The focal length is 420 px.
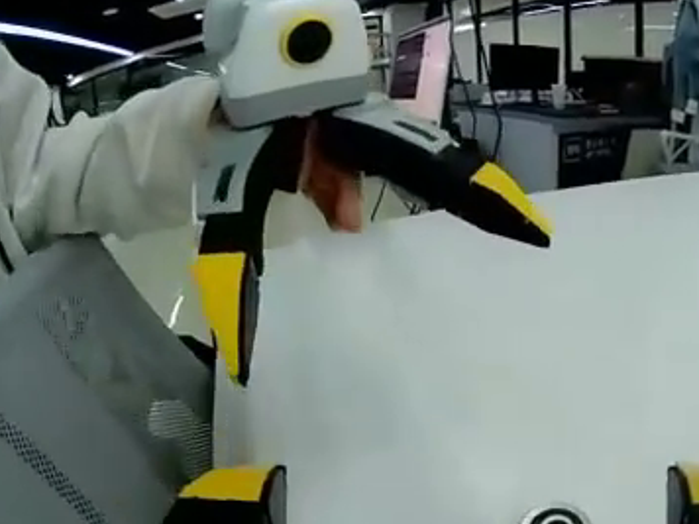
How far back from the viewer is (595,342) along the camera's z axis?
321mm

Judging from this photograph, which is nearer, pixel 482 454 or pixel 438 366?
pixel 482 454

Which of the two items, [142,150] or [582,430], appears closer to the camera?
[582,430]

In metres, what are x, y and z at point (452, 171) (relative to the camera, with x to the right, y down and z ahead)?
(0.048, -0.044, 0.193)

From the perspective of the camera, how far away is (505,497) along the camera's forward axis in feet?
0.700

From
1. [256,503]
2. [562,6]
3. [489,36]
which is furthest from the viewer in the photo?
[489,36]

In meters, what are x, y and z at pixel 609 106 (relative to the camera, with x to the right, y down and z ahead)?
(1.504, -0.977, 2.025)

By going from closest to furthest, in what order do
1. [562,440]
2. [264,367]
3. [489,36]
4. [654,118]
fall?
[562,440] → [264,367] → [654,118] → [489,36]

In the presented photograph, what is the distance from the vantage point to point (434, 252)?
54.9cm

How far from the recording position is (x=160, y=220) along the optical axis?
32.3 centimetres

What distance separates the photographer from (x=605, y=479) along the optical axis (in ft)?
0.657

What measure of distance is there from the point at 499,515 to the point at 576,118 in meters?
2.146

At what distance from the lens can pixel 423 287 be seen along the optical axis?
1.538 feet

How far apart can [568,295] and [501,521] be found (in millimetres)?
277

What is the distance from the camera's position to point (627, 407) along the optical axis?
0.808 feet

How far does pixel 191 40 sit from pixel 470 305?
241.28 inches

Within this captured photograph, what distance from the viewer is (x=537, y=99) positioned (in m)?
2.436

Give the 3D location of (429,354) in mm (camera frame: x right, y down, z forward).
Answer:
(69, 83, 360)

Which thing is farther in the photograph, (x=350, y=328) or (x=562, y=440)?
(x=350, y=328)

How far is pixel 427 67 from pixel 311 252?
462 millimetres

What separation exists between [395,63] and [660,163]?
6.190 ft

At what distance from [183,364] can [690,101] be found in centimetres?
254.7

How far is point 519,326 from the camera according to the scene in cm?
36.7
